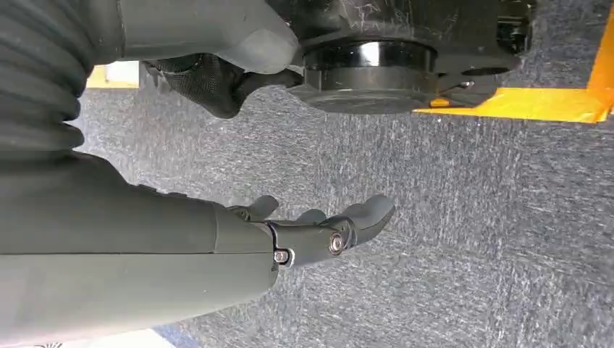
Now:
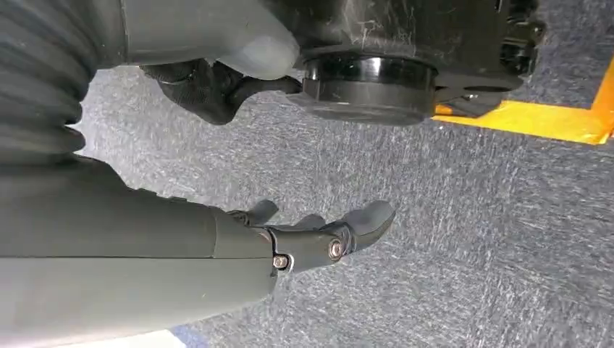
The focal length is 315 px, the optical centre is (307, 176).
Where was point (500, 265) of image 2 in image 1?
[513, 253]
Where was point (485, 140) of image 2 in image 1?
[484, 128]
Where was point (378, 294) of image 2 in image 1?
[391, 294]
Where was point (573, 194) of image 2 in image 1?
[579, 174]
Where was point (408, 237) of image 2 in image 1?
[416, 233]
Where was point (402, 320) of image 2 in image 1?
[418, 318]
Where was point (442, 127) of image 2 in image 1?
[440, 120]
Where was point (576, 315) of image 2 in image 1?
[595, 297]
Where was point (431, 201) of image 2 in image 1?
[436, 195]
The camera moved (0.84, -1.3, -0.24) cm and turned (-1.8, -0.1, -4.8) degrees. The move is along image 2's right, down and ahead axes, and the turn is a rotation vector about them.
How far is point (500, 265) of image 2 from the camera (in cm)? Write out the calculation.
In image 1: (513, 253)
Lens distortion: small
Without the rotation = (513, 253) rotated by (1.8, 0.1, 4.8) degrees = (505, 259)
Disparity in y = 259 − 265 = -6 px, too small to triangulate
Depth ≈ 67.2 cm
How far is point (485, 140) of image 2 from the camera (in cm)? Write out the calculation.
In image 1: (484, 128)
Lens distortion: small
Without the rotation = (484, 128) rotated by (1.8, 0.1, 4.8) degrees = (489, 133)
Disparity in y = 133 − 140 = -7 px, too small to triangulate
Depth ≈ 66.0 cm
